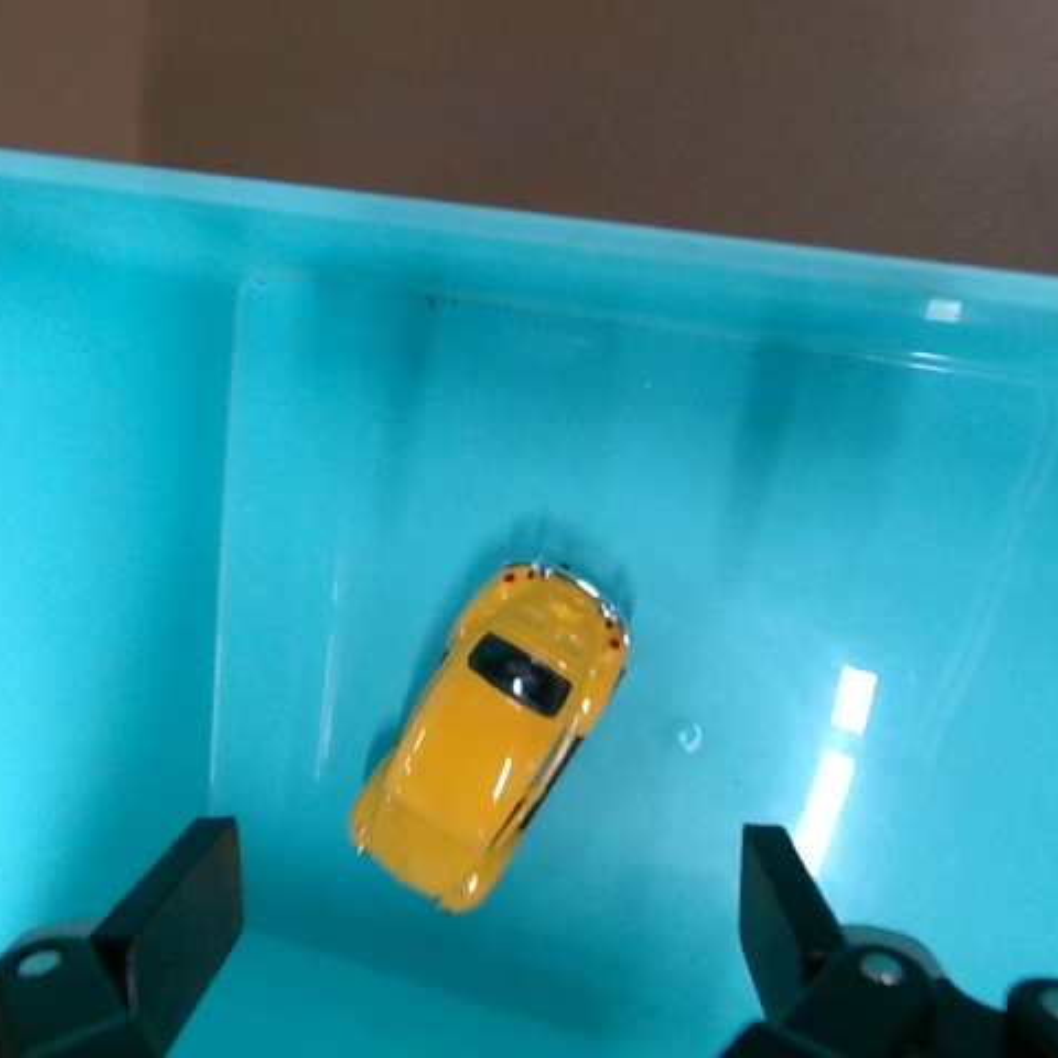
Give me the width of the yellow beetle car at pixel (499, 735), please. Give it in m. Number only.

0.041

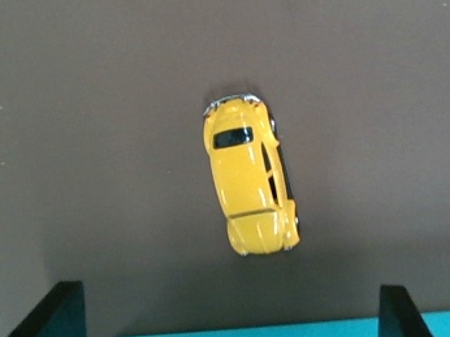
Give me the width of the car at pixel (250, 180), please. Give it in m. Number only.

0.048

